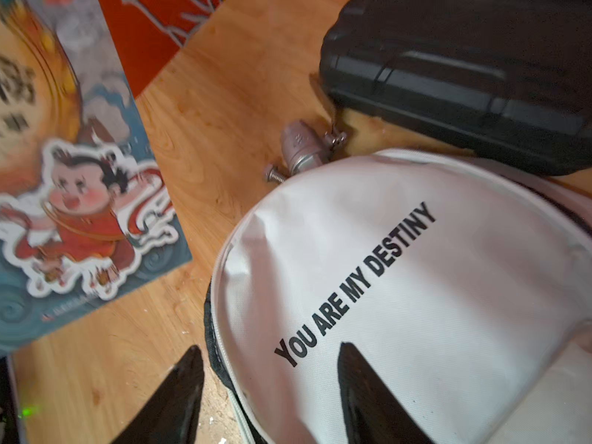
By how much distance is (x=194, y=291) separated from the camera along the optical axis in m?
0.293

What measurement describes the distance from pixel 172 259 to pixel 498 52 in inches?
11.53

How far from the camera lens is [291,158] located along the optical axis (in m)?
0.260

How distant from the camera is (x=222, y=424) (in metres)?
0.246

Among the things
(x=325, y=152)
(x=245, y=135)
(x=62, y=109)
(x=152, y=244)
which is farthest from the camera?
(x=245, y=135)

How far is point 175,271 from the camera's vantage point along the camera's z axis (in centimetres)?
30.7

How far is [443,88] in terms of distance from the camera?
0.214 metres

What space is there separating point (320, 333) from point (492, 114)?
208 millimetres

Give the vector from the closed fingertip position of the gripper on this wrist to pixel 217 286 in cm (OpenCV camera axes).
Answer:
(-5.3, 0.0, 10.1)

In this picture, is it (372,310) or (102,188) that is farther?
(372,310)

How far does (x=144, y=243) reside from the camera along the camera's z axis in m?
0.167

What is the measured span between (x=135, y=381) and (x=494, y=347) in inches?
13.78

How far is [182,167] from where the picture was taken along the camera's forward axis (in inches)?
13.75

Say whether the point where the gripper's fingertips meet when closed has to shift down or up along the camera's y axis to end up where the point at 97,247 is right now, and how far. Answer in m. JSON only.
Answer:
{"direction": "up", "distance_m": 0.032}

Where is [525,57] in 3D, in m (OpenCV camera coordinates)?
(0.170, -0.116, 0.202)

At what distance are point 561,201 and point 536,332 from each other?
0.336ft

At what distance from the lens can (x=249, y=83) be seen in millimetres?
358

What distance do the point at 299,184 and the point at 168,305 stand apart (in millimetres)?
218

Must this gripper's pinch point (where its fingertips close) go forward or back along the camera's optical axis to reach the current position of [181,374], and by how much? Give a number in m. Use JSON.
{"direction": "back", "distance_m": 0.021}

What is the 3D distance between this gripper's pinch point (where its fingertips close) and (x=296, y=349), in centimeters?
12.0

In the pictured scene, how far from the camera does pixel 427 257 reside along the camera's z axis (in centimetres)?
20.5

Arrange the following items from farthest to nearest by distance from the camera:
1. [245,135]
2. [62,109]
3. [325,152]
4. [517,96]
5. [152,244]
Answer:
[245,135] → [325,152] → [517,96] → [152,244] → [62,109]

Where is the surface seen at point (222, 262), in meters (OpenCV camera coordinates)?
(-0.062, 0.032, 0.204)

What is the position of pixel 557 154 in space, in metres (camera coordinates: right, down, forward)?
(0.191, -0.047, 0.203)

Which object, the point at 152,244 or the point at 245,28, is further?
the point at 245,28

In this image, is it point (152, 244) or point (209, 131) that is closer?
point (152, 244)

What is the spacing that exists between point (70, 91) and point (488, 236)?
296 mm
